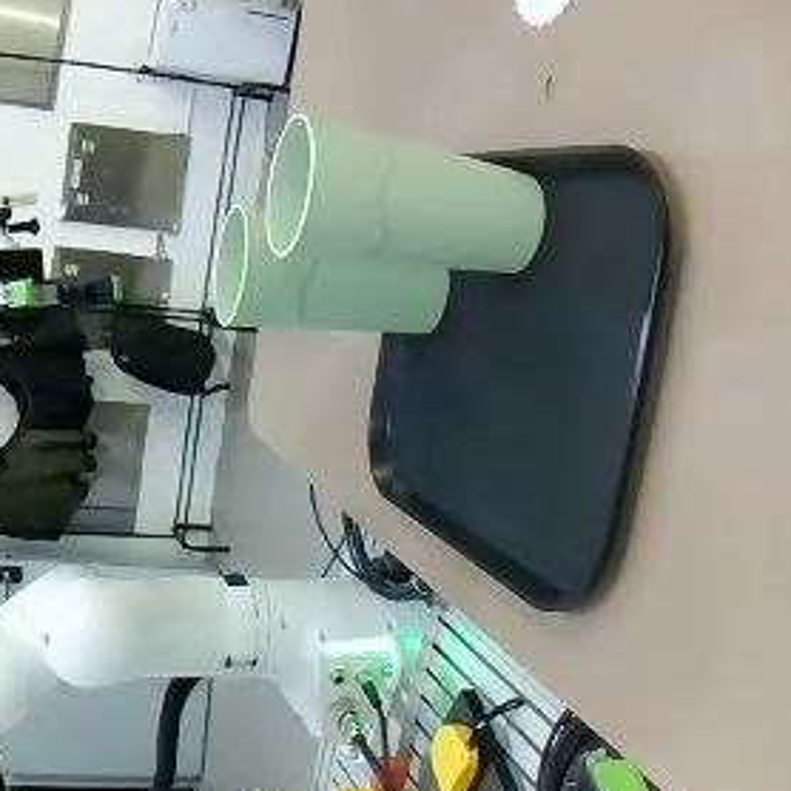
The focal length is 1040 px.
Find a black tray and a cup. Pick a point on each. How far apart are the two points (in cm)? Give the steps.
Black tray: at (505, 413), depth: about 65.3 cm
Cup: at (354, 192), depth: about 56.2 cm
Difference across the image: about 15.7 cm
Depth difference = 65.3 - 56.2 = 9.1 cm
Straight-line distance = sqrt(difference across the image^2 + depth difference^2) = sqrt(15.7^2 + 9.1^2) = 18.1 cm
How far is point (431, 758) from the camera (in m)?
1.026
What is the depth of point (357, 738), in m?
1.048
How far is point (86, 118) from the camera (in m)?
4.198
